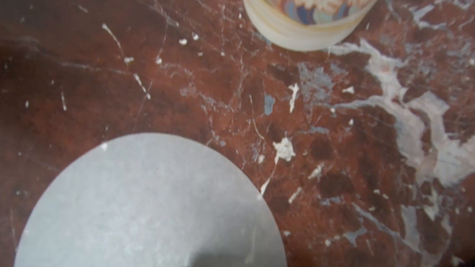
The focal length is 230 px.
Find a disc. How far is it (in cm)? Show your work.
Position in the image: (151, 206)
Edges: (19, 242), (282, 242)
Span in pixels = 282 - 19 = 263 px
Physical span: about 11.8 cm
Depth = focal length * physical span / span in pixels = 230 * 11.8 / 263 = 10.3 cm
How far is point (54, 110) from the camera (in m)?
0.112
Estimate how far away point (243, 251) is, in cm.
10.0
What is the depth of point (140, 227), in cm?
10.3
